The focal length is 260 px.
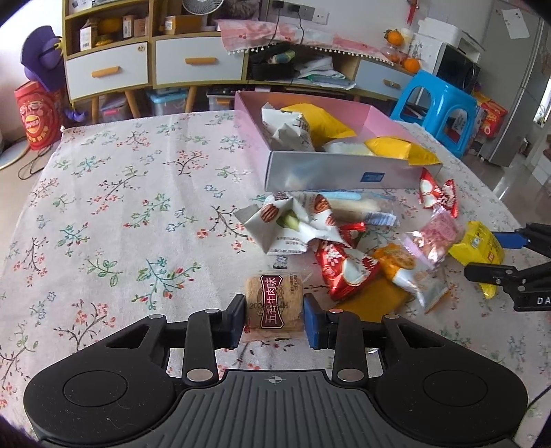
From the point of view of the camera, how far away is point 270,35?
0.812 metres

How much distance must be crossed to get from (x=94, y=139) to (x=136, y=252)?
9.80 inches

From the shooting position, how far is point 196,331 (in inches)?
3.23

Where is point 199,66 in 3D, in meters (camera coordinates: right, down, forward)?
(-0.307, -0.687, 0.831)

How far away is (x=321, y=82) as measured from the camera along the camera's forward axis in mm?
1018

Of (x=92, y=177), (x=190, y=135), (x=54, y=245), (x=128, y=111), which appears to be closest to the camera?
(x=54, y=245)

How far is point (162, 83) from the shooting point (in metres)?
0.835

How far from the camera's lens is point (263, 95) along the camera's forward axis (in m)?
0.351

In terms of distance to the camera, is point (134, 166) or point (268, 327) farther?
point (134, 166)

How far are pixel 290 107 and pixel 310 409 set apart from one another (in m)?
0.375

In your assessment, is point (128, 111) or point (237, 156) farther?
point (128, 111)

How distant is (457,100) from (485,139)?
3.208 feet

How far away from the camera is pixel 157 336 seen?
0.252 feet

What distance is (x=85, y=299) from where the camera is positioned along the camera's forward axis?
0.153 m

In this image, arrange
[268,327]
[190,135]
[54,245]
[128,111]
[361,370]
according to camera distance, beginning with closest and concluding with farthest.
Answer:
[361,370] → [268,327] → [54,245] → [190,135] → [128,111]

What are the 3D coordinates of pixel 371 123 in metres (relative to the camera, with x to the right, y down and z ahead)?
(0.176, -0.210, 0.418)

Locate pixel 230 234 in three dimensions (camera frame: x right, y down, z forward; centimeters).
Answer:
(-3.9, -0.3, 21.9)

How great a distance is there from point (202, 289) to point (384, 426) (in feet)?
0.522

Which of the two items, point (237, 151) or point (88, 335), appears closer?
point (88, 335)

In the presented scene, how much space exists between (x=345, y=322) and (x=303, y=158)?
0.577 feet

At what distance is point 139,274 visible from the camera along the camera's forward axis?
178 millimetres

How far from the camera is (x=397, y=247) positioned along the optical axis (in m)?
0.218

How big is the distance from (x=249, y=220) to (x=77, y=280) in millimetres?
151
